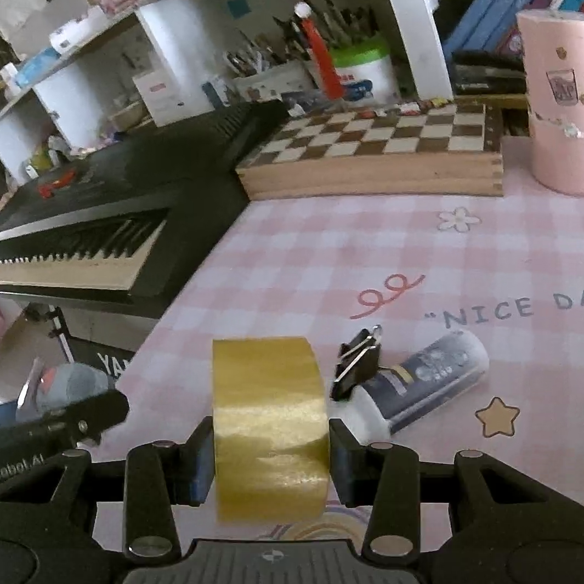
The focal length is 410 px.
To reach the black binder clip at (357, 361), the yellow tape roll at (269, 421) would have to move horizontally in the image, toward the right.
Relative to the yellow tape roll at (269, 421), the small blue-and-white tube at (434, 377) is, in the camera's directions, 8.4 centimeters to the right, 0.4 centimeters up and 7.1 centimeters forward.
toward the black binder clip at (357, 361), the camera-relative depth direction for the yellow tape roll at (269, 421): farther
